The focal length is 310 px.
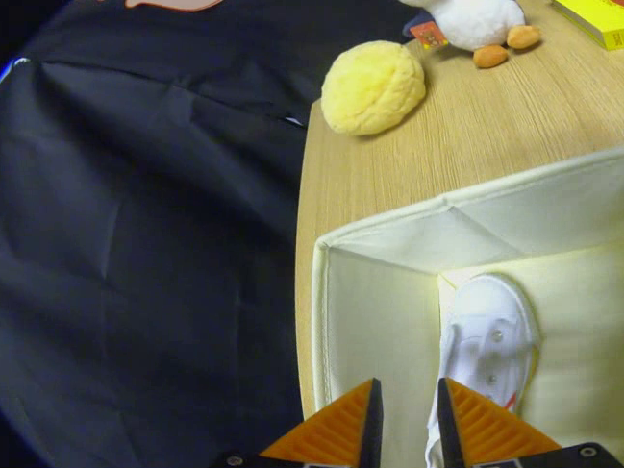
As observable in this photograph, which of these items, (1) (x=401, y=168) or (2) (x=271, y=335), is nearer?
(1) (x=401, y=168)

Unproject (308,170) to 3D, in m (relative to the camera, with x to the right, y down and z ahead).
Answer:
(-0.012, -0.135, 0.582)

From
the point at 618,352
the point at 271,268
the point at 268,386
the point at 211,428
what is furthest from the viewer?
the point at 271,268

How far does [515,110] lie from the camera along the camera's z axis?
27.4 cm

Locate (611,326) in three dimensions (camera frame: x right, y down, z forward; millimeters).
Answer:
(212, 77, 143)

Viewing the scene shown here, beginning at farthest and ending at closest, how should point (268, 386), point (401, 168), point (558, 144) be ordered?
point (268, 386), point (401, 168), point (558, 144)

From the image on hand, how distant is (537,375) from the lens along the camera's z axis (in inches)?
7.14

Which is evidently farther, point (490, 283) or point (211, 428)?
point (211, 428)

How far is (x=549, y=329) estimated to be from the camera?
0.601 ft

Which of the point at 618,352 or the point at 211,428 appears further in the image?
the point at 211,428

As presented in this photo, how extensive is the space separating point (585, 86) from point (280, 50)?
695mm

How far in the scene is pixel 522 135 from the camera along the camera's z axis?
0.861 feet

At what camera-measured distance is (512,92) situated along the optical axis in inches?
11.03

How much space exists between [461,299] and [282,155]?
81.8cm

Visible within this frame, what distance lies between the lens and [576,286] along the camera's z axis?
0.567 feet

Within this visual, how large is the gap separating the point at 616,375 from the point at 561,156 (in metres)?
0.237

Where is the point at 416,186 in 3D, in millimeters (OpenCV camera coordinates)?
(124, -67, 363)

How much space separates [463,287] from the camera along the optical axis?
24.2 centimetres

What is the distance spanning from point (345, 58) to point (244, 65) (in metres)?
0.492

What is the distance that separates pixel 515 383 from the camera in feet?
0.611

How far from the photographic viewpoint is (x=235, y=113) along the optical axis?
0.841 meters

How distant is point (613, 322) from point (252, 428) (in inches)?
34.80

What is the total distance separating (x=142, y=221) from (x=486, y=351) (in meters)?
0.788
